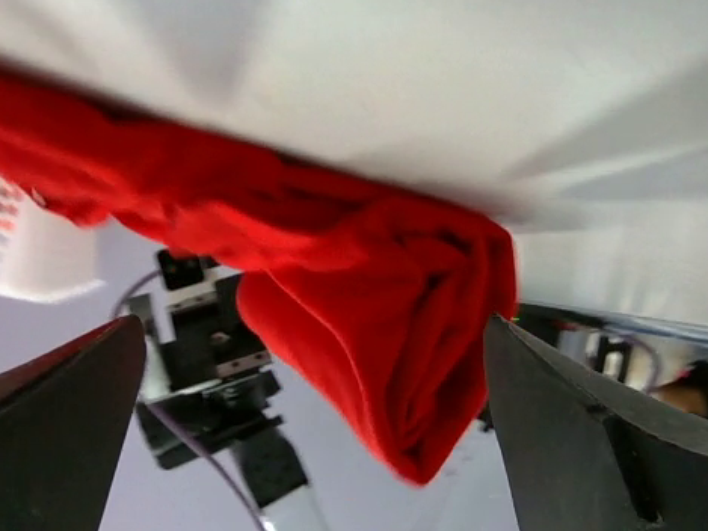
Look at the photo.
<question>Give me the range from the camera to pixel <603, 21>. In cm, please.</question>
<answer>6 cm.</answer>
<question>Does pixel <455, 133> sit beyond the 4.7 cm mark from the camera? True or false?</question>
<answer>True.</answer>
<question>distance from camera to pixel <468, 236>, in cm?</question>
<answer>19 cm.</answer>
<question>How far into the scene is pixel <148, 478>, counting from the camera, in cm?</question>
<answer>86 cm.</answer>
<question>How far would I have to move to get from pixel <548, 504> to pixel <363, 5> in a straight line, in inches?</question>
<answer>3 in.</answer>
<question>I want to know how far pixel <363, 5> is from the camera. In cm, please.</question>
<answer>7 cm.</answer>
